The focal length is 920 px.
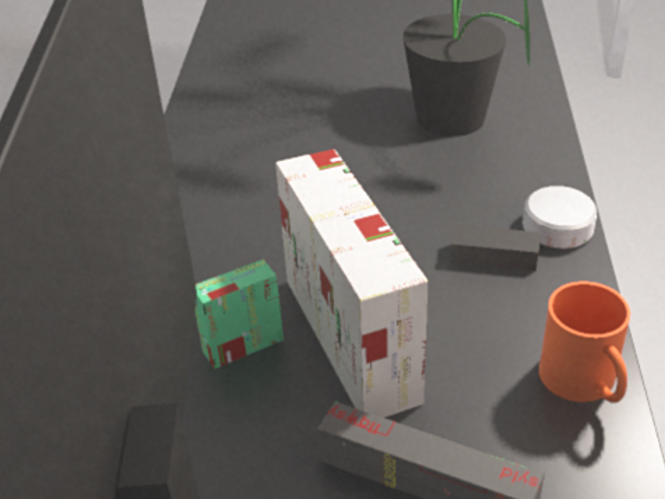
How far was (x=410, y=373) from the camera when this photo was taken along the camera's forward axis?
848 mm

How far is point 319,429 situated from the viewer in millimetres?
807

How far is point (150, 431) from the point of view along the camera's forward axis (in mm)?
513

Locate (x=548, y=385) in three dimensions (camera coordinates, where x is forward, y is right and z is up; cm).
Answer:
(88.7, 21.2, -13.4)

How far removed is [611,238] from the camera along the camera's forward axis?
2.47 metres

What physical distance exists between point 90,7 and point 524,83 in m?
0.96

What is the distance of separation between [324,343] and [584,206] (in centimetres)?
36.0

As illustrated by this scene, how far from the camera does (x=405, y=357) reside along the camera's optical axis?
0.83m

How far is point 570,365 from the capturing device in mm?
849

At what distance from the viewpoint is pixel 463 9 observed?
1.56 meters

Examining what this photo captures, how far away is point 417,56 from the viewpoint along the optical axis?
1.18 meters

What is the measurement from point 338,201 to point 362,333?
14.5cm

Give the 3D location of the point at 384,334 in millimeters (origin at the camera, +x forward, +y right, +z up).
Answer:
(803, 46, -75)

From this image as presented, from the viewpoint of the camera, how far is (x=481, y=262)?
1.03 meters

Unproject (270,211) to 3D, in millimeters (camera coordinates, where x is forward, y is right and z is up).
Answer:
(1133, -74, 45)

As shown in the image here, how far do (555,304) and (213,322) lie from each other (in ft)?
1.08
